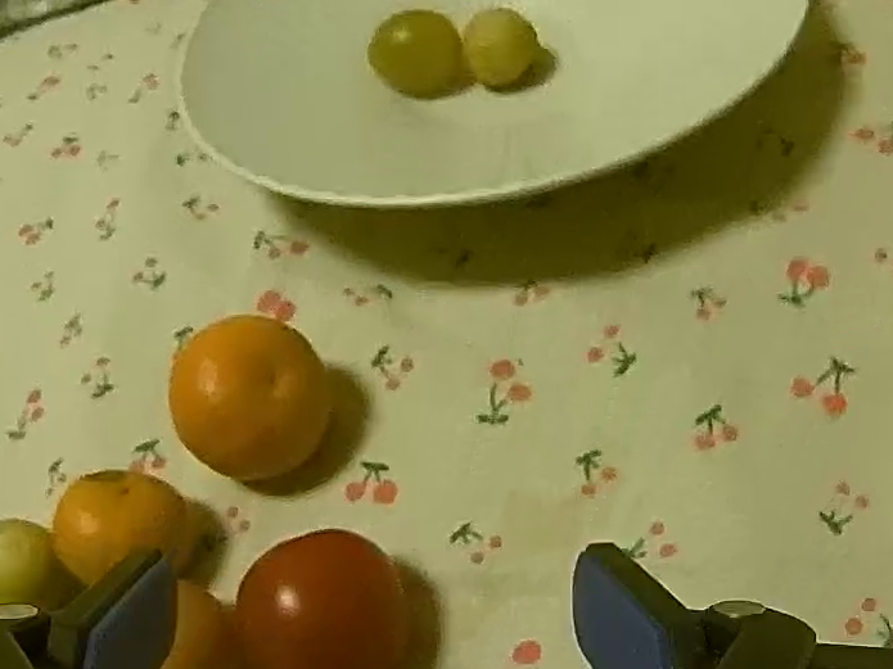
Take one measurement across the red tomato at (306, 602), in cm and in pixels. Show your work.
True span ≈ 3.8 cm
Opposite edges: (247, 573), (404, 652)
Apparent span = √((404 - 247)² + (652 - 573)²) = 176 px
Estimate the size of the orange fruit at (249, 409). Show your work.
True span ≈ 4.2 cm
Opposite edges: (249, 316), (249, 482)
Apparent span = 482 - 316 = 166 px
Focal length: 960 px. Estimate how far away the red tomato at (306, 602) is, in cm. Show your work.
Depth = focal length · true span / apparent span = 960 · 3.8 / 176 = 20.7 cm
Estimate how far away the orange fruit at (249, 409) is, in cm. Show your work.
Depth = focal length · true span / apparent span = 960 · 4.2 / 166 = 24.3 cm
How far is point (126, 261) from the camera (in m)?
0.32
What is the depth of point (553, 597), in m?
0.21
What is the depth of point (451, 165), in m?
0.28
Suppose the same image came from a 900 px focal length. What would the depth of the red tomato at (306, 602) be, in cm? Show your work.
Depth = focal length · true span / apparent span = 900 · 3.8 / 176 = 19.4 cm
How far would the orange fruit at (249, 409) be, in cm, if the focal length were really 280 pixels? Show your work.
Depth = focal length · true span / apparent span = 280 · 4.2 / 166 = 7.1 cm
